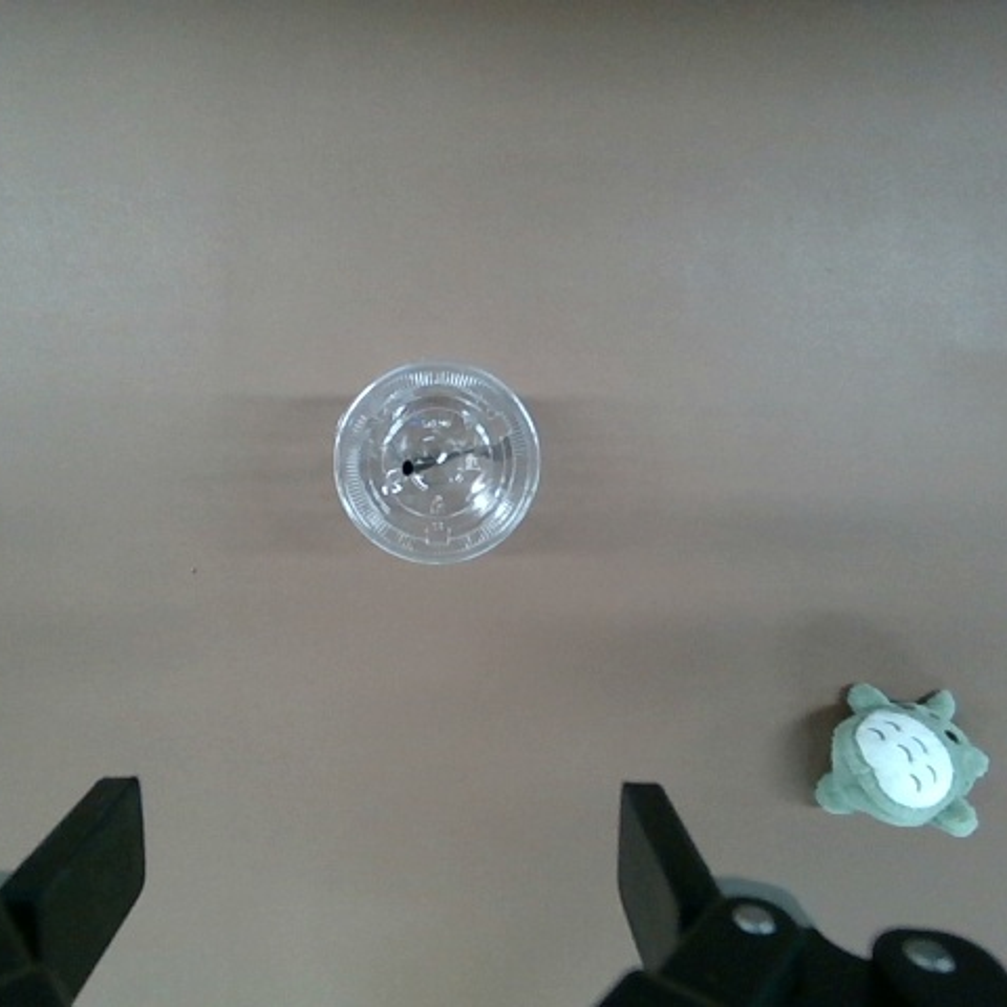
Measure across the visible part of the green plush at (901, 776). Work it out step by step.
Physical size ≈ 8.4 cm
Edge pixels: (894, 822), (915, 703)
Apparent size = √((915 - 894)² + (822 - 703)²) = 121 px
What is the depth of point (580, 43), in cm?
48.8
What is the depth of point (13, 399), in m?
0.515
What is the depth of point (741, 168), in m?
0.504
